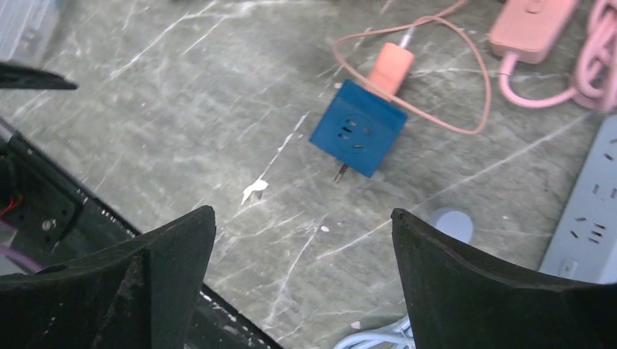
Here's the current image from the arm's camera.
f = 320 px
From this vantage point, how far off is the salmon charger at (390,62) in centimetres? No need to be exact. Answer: Roughly 25 cm
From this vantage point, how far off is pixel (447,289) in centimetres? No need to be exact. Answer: Roughly 8 cm
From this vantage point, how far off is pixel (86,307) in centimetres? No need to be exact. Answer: Roughly 7 cm
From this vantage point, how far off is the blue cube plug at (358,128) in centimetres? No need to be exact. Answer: Roughly 25 cm
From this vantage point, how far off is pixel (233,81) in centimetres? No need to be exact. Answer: Roughly 32 cm
